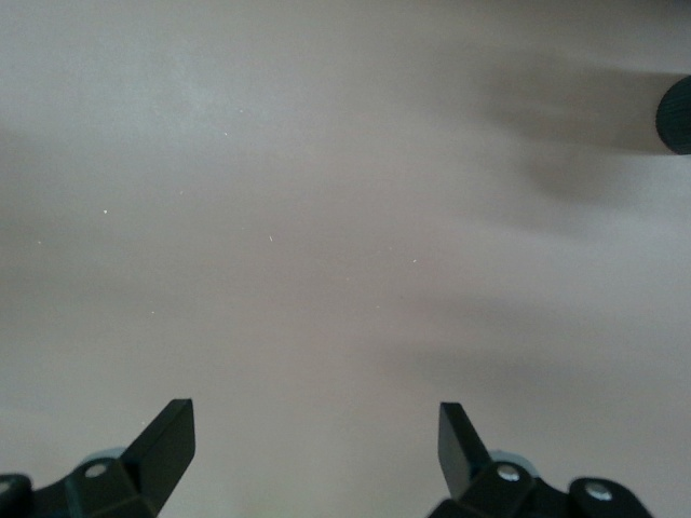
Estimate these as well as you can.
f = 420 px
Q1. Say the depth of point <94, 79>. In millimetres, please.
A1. around 520 millimetres

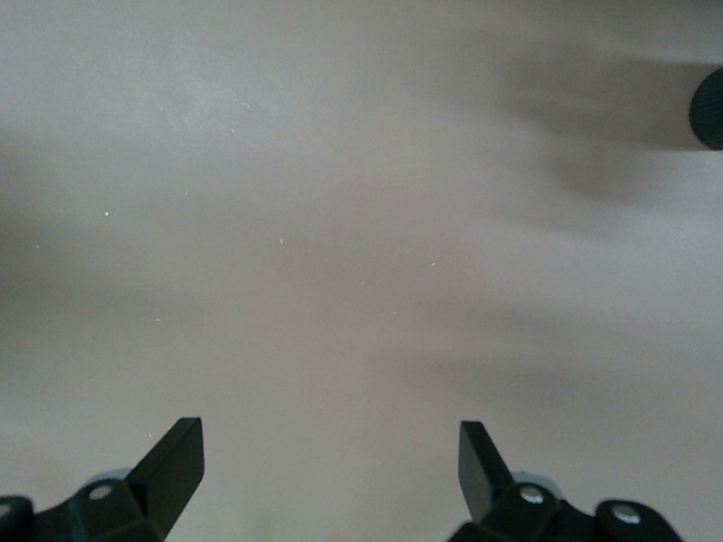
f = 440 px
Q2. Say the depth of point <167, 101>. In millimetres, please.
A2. around 517 millimetres

